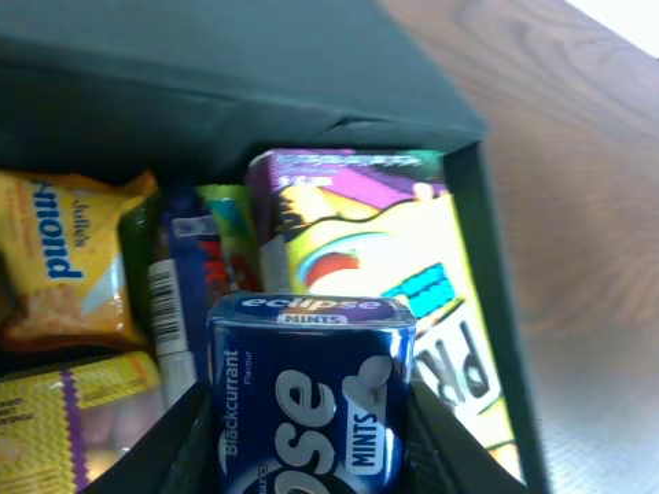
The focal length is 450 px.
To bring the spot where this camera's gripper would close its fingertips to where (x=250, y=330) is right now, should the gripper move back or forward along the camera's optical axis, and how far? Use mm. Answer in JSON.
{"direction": "back", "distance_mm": 22}

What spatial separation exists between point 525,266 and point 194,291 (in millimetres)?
280

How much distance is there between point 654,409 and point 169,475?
0.513 m

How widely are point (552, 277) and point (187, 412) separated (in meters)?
0.357

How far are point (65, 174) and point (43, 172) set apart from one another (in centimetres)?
1.3

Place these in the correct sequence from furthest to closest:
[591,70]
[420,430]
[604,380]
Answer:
[591,70] > [604,380] > [420,430]

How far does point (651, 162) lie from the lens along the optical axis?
0.567 m

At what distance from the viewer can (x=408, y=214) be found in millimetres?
170

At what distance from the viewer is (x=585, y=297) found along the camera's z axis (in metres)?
0.396

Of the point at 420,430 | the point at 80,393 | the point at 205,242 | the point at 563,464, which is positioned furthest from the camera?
the point at 563,464

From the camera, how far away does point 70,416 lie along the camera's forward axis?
0.357ft

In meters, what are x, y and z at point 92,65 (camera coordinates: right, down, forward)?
(-0.058, -0.044, 0.105)

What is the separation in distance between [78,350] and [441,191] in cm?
14.2

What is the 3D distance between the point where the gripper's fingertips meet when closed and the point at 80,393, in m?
0.061

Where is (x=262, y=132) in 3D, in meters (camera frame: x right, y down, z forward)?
(-0.022, -0.038, 0.148)

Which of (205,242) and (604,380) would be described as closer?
(205,242)

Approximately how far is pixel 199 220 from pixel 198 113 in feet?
0.128

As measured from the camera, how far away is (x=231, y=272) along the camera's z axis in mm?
155

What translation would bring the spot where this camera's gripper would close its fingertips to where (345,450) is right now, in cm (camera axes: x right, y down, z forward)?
(0.9, 0.0, -2.1)

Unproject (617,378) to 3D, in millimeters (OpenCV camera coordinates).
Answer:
(253, 115, 404)

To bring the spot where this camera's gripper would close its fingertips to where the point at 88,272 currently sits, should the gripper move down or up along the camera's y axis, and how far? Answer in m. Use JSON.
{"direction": "up", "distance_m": 0.026}

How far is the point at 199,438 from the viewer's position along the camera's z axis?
7.3 cm

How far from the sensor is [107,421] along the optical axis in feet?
0.370

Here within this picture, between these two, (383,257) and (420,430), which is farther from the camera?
(383,257)

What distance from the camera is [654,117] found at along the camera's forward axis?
0.604 metres

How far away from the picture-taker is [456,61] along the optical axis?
347 millimetres

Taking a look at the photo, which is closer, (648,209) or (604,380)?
(604,380)
